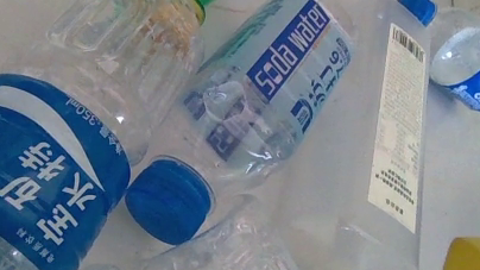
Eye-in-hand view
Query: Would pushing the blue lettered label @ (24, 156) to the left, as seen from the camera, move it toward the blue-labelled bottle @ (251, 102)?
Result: No
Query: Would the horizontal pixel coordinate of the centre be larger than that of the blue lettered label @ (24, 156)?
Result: Yes
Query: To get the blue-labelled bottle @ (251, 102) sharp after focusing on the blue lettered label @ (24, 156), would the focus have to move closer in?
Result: No
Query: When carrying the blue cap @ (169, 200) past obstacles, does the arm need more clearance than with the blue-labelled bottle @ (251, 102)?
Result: No
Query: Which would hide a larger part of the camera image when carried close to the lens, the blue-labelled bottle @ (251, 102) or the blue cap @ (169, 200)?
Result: The blue-labelled bottle
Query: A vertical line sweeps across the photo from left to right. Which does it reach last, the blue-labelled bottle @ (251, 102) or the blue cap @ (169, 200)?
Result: The blue-labelled bottle
